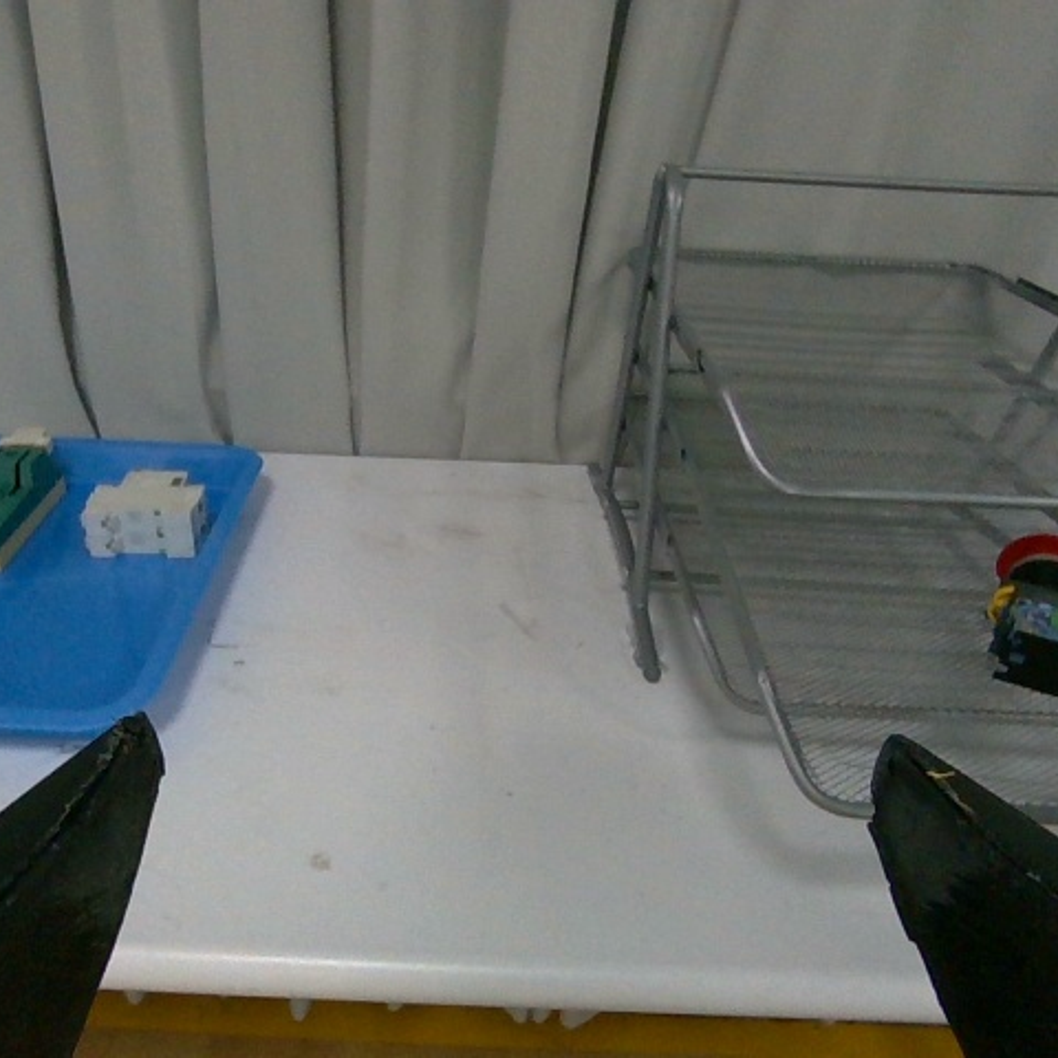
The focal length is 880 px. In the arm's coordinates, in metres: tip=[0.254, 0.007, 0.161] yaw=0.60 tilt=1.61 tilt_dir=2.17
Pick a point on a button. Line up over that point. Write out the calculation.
Button: pixel (1045, 552)
Where the gripper would land: below the image
Offset right in the image ≈ 0.286 m
Offset up in the image ≈ 0.275 m
Image right, in the arm's axes = (cos(yaw), sin(yaw)) = (cos(0.60), sin(0.60)) = (0.825, 0.565)
Image up, in the arm's axes = (-sin(yaw), cos(yaw)) = (-0.565, 0.825)
Move = offset right · image right + offset up · image up = 0.286 · (0.825, 0.565) + 0.275 · (-0.565, 0.825) = (0.081, 0.388) m
New position = tip + move = (0.254, 0.007) + (0.081, 0.388) = (0.335, 0.395) m
Distance to move = √(0.081² + 0.388²) = 0.396 m
Lined up to begin with (within 0.02 m)? 0.396 ≥ 0.02, so no
